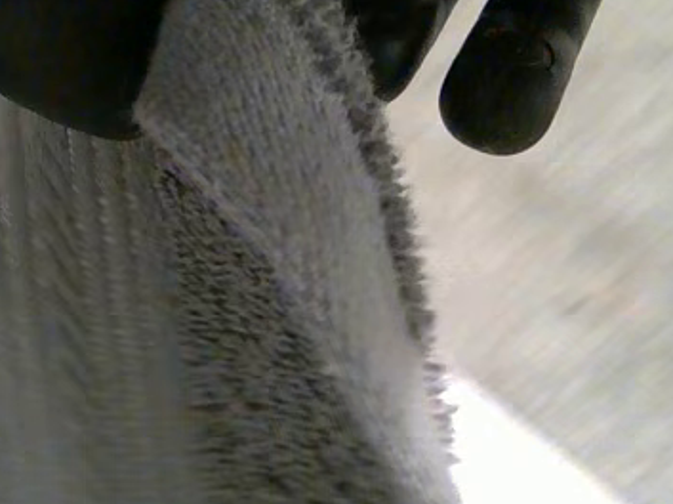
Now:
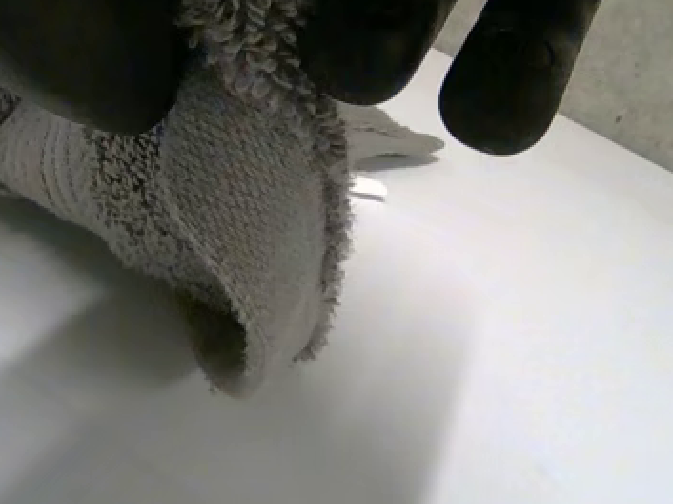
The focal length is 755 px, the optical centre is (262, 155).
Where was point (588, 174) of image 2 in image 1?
[453, 451]
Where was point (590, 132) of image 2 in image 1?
[465, 383]
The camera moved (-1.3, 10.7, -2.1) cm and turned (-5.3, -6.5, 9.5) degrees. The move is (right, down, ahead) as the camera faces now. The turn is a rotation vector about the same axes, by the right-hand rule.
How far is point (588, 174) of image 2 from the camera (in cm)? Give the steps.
Same point in image 1: (453, 451)
Lens distortion: small
With the camera's turn undone = (453, 451) rotated by (5.3, 6.5, -9.5) degrees = (581, 341)
Shift in y = 341 - 174 = 167 px
Pixels from centre = 341 - 155 = 186 px
Depth = (focal length * move down - pixels from centre * move ahead) / shift = (755 * 10.7 - 186 * (-2.1)) / 167 = (8078.5 - (-390.6)) / 167 = 8469.1 / 167 = 50.7 cm
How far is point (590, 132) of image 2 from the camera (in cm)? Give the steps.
Same point in image 1: (465, 383)
Lens distortion: small
With the camera's turn undone = (465, 383) rotated by (5.3, 6.5, -9.5) degrees = (585, 272)
Shift in y = 272 - 132 = 140 px
Pixels from centre = 272 - 155 = 117 px
Depth = (focal length * move down - pixels from centre * move ahead) / shift = (755 * 10.7 - 117 * (-2.1)) / 140 = (8078.5 - (-245.7)) / 140 = 8324.2 / 140 = 59.5 cm
